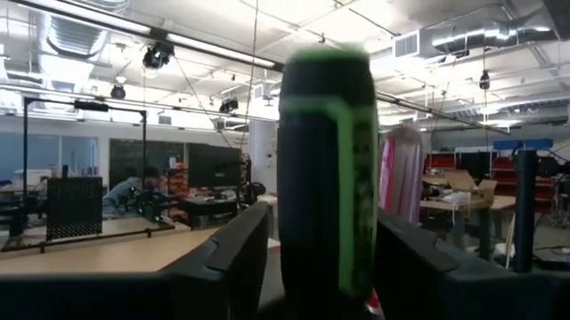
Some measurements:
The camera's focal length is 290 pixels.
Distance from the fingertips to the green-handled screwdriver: 26mm.
